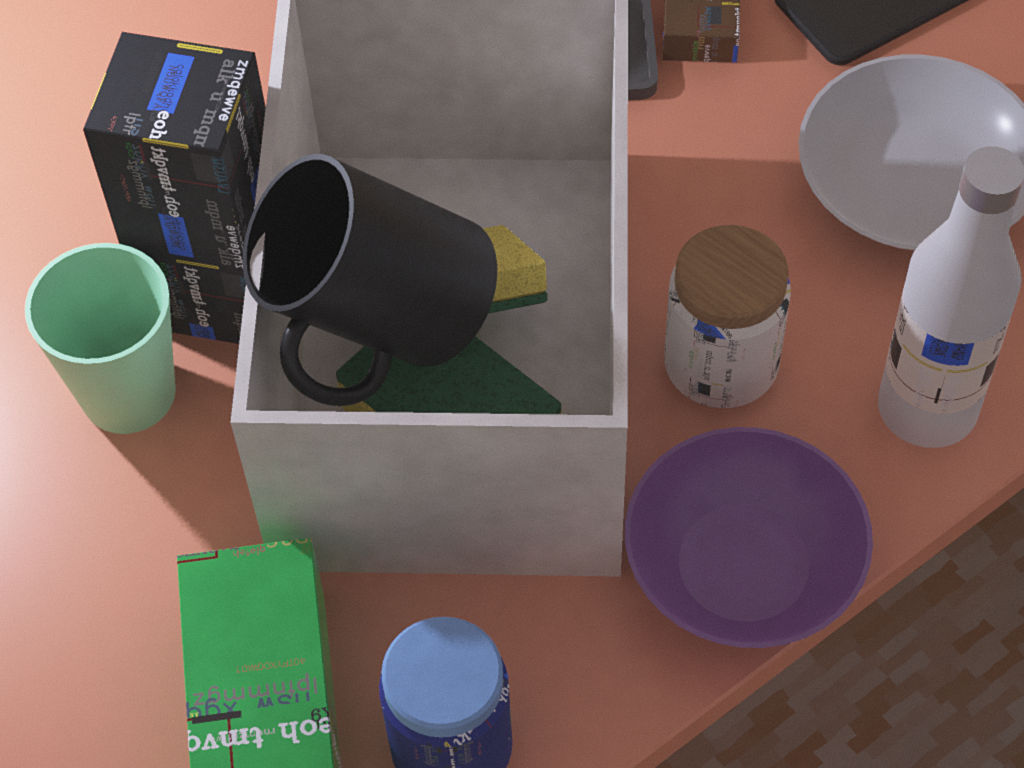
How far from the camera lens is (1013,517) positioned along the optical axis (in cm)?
204.2

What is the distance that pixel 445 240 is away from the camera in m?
1.123

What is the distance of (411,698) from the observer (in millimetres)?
1069

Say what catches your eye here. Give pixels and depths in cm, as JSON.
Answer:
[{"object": "box", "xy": [182, 169], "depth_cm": 115.4}, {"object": "bowl", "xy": [904, 142], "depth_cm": 136.6}]

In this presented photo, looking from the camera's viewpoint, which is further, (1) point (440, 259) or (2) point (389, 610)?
(2) point (389, 610)

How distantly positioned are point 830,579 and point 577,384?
0.641ft

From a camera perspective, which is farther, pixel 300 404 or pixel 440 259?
pixel 300 404

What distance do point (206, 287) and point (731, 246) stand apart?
1.009ft

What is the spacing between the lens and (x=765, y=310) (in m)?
1.189

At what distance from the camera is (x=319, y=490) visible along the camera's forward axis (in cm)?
113.8

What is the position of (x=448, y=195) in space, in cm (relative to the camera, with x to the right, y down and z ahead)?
(-4.0, -11.9, 135.4)

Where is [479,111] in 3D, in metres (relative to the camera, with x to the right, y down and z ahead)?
(-0.020, -0.169, 1.326)

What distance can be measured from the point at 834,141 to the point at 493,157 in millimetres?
217

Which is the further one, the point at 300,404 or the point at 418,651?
the point at 300,404

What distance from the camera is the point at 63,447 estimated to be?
1269 mm

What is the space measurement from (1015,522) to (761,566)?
0.894m

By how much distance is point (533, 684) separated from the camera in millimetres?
1184

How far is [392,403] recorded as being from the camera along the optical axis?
1.230 meters
